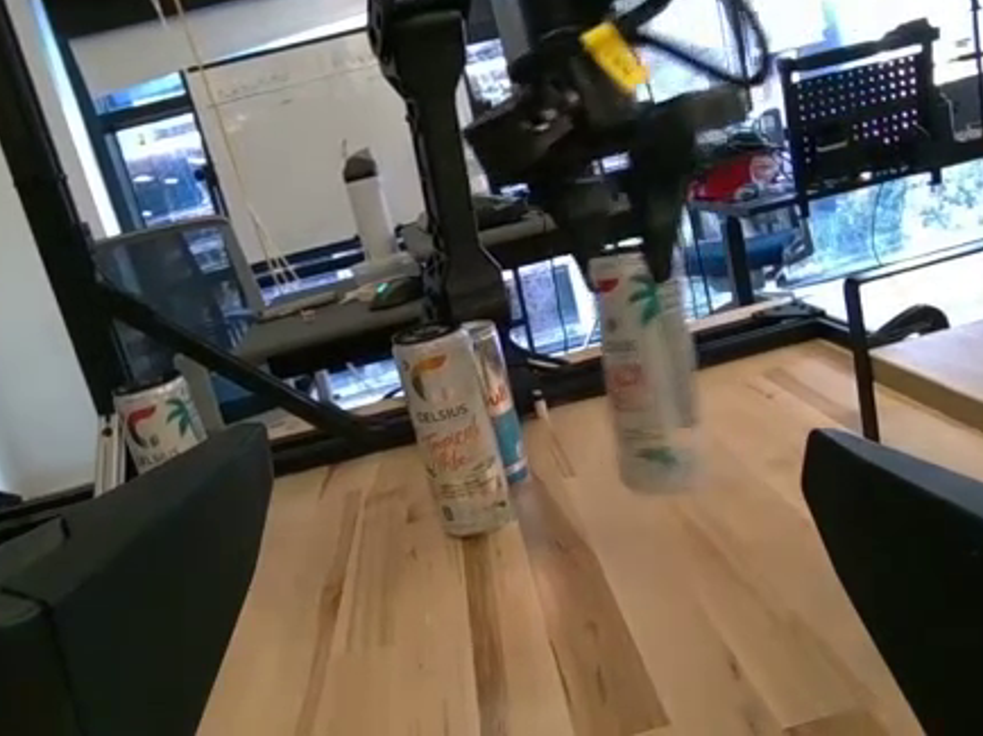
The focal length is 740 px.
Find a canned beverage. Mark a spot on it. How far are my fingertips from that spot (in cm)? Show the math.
Where the fingertips would meet: pixel (559, 453), depth ≈ 10.9 cm
Canned beverage: pixel (440, 383), depth ≈ 52.0 cm
Ahead = object depth - fingertip depth = 52.0 - 10.9 = 41.1 cm
Right of the fingertips ≈ -4.4 cm
Down from the fingertips ≈ 2.1 cm
Total distance = √(ahead² + right² + down²) = √(41.1² + (-4.4)² + 2.1²) = 41.4 cm
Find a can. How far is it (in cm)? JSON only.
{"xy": [481, 329], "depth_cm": 57.2}
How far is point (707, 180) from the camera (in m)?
2.781
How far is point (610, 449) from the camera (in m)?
0.644
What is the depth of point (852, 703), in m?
0.322
